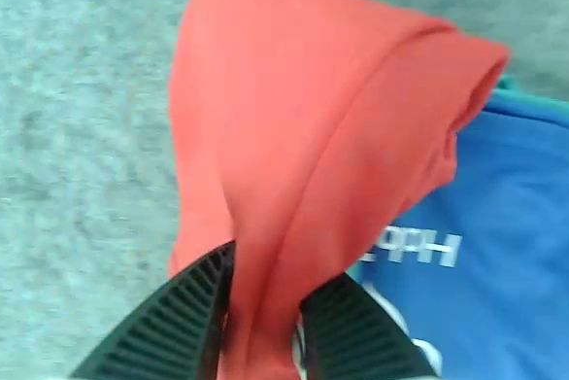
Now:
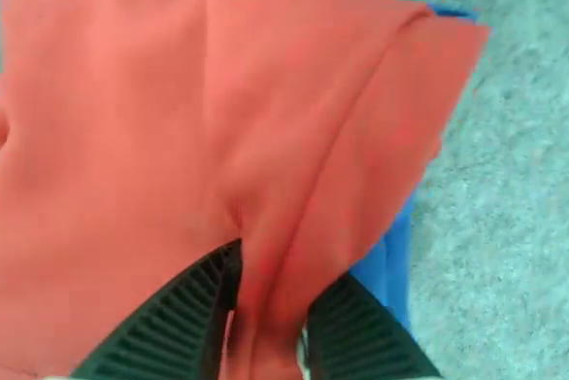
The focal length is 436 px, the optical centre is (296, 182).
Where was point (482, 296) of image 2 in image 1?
out of view
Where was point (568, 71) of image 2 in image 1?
out of view
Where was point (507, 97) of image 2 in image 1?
out of view
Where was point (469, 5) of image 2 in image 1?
out of view
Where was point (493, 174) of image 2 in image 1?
out of view
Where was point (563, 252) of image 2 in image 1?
out of view
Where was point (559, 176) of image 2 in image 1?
out of view
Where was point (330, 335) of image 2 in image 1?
on the gripper
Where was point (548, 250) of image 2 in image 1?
out of view
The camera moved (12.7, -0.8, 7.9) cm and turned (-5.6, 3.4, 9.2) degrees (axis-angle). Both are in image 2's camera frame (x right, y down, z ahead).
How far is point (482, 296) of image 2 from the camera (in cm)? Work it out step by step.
Match in image 1: out of view, so can't triangulate
Depth: about 23.7 cm
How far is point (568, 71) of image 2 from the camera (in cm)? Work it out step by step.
Match in image 1: out of view, so can't triangulate
Depth: about 21.7 cm
